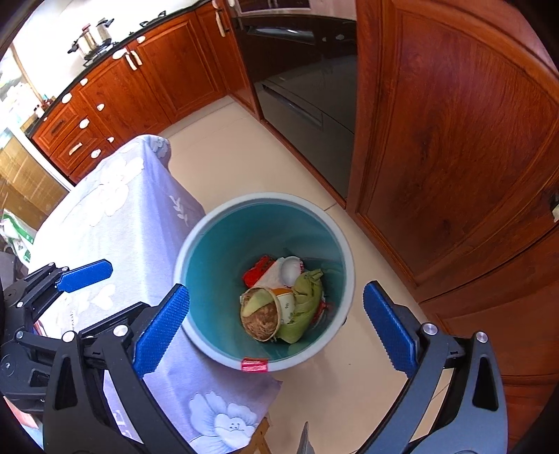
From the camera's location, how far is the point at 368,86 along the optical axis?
0.270 meters

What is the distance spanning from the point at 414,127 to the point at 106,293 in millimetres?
500

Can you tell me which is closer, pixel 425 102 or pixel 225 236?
pixel 425 102

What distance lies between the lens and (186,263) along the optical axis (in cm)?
28.2

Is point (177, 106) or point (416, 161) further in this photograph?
point (177, 106)

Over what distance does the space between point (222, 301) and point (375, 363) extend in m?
0.491

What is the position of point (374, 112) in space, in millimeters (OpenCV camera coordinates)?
(166, -191, 301)

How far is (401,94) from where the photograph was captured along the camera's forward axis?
22.7 centimetres

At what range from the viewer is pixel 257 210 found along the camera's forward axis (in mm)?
320

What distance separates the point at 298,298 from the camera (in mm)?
411

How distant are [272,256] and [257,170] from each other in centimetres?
55.7

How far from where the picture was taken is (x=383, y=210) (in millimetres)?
462

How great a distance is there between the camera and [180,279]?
26.5 centimetres

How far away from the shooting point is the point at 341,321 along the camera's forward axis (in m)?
0.202

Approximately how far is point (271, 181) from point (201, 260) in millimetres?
613

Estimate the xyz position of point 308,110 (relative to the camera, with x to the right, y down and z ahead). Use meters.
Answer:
(0.086, -0.305, 0.512)

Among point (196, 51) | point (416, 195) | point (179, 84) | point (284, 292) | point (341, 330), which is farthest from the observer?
point (179, 84)
